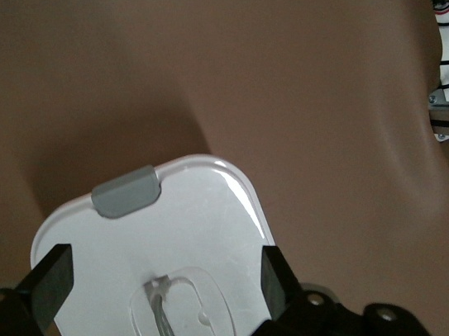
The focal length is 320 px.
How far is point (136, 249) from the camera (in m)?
0.32
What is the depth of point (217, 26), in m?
0.45
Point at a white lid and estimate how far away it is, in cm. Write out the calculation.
Pixel: (202, 236)
Endpoints: (32, 245), (262, 245)
Size in pixels = 262 − 32 = 230 px
Real size ≈ 23.2 cm
Distance = focal length × real size / size in pixels = 320 × 23.2 / 230 = 32.3 cm
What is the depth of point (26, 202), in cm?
45.7
